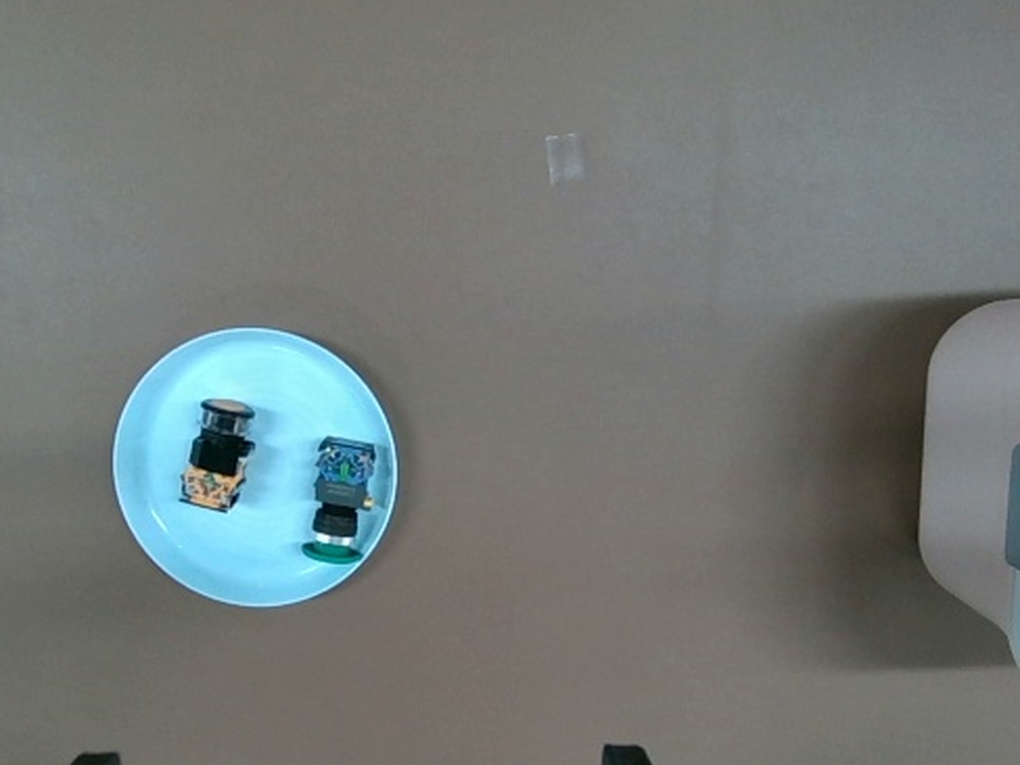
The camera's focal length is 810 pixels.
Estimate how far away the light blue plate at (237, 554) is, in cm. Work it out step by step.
True size ~ 18.2 cm
Edge pixels: (255, 329), (255, 605)
Size in pixels = 605 - 329 = 276 px
Distance = focal length * true size / size in pixels = 810 * 18.2 / 276 = 53.4 cm
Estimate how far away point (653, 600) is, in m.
0.55
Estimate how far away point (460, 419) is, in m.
0.53
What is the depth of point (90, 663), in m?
0.57
